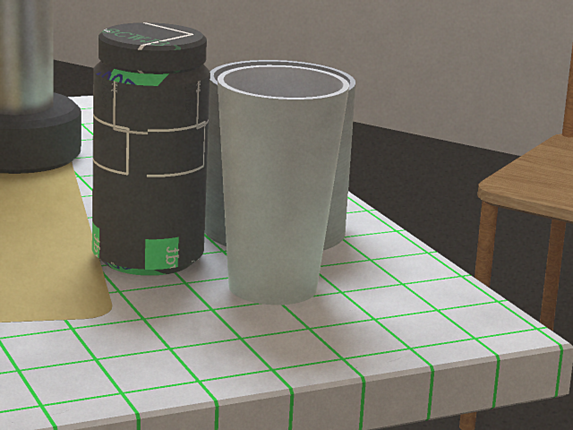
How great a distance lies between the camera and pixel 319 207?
2.549 ft

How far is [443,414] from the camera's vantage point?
2.429ft

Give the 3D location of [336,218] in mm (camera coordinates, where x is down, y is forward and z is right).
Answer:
(2, 870, 29)

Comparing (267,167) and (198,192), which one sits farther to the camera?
(198,192)

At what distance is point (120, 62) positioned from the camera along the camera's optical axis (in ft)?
2.55

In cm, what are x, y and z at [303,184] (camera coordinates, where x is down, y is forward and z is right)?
(-1.6, 76.4, 0.9)

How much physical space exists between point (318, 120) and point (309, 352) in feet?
0.38

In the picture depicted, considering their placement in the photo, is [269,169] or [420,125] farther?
[420,125]

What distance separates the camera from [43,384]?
0.69 m

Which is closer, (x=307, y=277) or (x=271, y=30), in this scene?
(x=307, y=277)

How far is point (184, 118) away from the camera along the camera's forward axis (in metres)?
0.79

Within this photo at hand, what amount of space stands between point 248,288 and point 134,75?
0.13 m

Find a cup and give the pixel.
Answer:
(278,176)

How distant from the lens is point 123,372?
0.70 m

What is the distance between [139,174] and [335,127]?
0.11 meters

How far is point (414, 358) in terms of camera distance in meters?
0.74

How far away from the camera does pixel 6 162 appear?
96.2 cm
